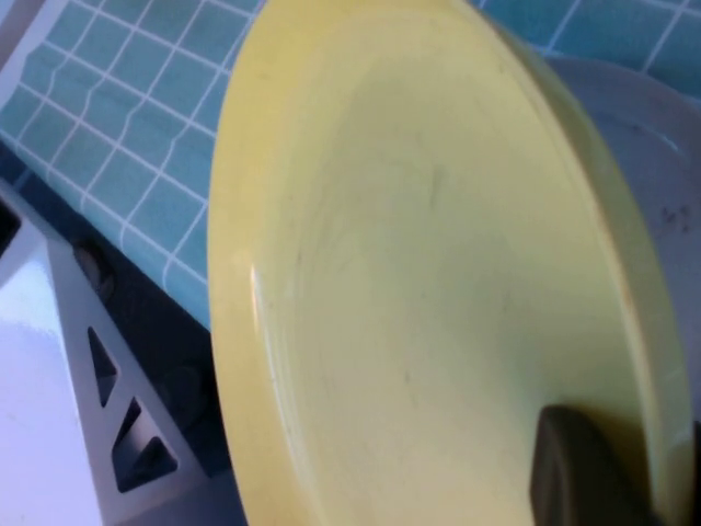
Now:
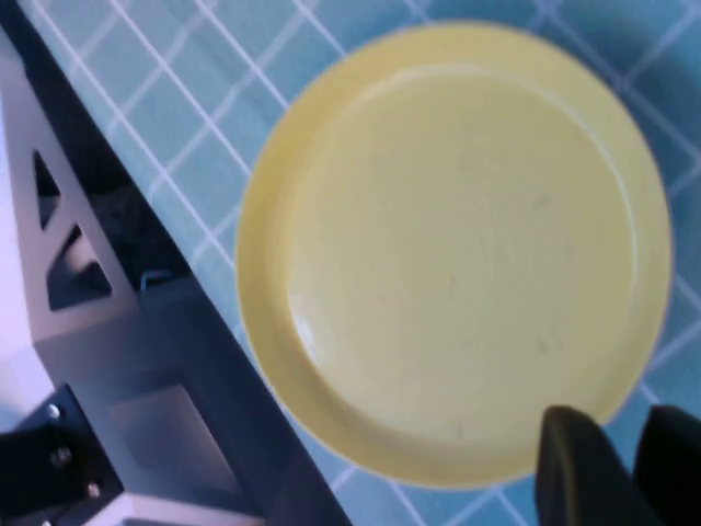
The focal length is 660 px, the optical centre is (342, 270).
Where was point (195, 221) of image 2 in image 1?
hidden
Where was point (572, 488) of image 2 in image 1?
on the gripper
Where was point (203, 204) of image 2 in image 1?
hidden
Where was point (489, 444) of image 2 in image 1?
hidden
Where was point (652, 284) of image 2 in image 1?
out of view
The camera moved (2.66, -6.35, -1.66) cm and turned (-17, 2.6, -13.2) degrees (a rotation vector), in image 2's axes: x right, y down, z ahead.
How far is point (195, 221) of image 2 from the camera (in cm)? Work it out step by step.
In image 1: hidden, so can't triangulate
Estimated depth ≈ 39.4 cm
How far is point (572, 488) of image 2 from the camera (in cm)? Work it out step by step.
In image 1: it moves with the camera, so can't triangulate
Estimated depth ≈ 8.5 cm
